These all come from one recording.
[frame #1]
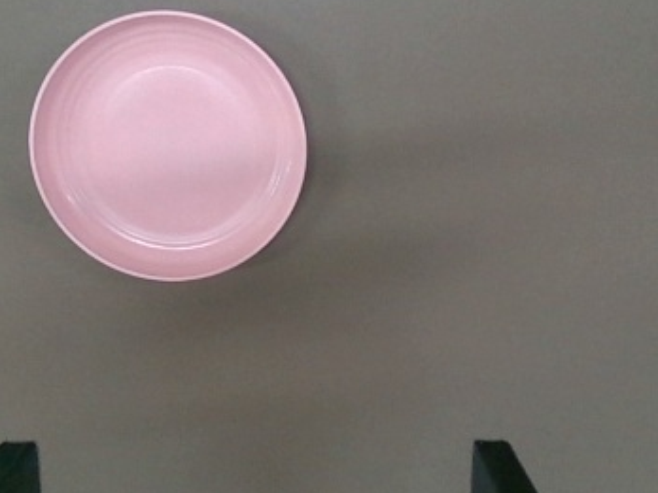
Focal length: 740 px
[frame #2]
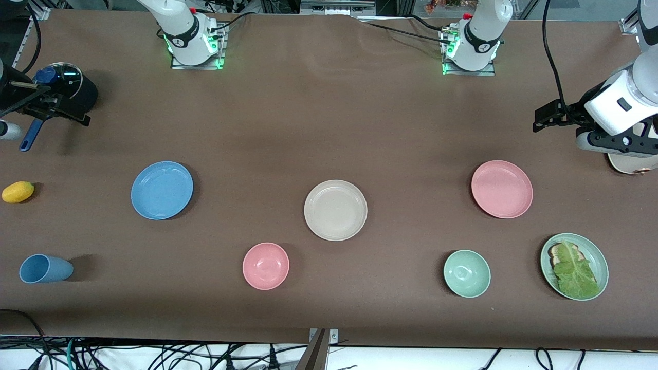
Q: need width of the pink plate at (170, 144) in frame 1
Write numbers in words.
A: twenty centimetres
